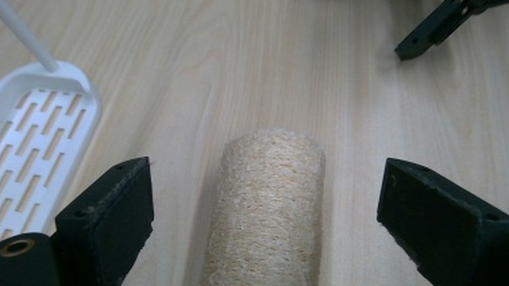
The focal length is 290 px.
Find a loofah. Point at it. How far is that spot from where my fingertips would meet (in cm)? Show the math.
Where the fingertips would meet: pixel (265, 174), depth ≈ 11.4 cm
Loofah: pixel (261, 267), depth ≈ 10.2 cm
Ahead = object depth − fingertip depth = 10.2 − 11.4 = -1.2 cm
Right of the fingertips ≈ -0.2 cm
Down from the fingertips ≈ 3.2 cm
Total distance = √(ahead² + right² + down²) = √((-1.2)² + (-0.2)² + 3.2²) = 3.4 cm
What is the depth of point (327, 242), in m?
0.15
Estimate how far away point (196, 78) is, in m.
0.20
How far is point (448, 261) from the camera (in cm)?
7.0
